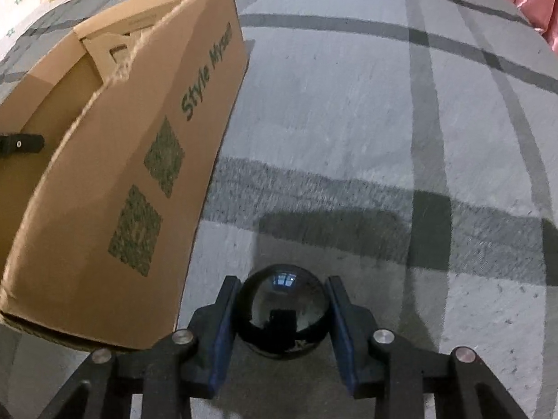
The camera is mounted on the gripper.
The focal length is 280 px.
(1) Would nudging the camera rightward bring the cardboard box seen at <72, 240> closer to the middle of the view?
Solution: no
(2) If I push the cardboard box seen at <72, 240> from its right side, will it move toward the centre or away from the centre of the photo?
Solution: away from the centre
